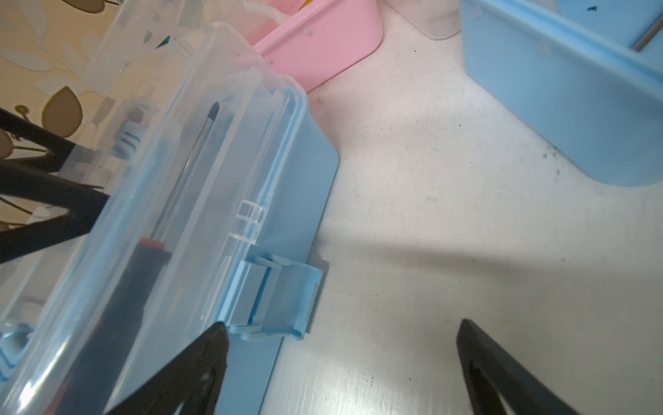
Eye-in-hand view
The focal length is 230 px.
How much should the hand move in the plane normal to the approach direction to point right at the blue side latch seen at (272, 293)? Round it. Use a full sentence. Aligning the claw with the blue side latch seen at (272, 293) in the gripper frame takes 0.04 metres to the left and 0.03 metres down.
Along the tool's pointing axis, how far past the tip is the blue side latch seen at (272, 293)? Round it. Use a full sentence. Counting only the direction the gripper points, the blue side latch seen at (272, 293) is ahead of the jaw tips by 0.05 metres.
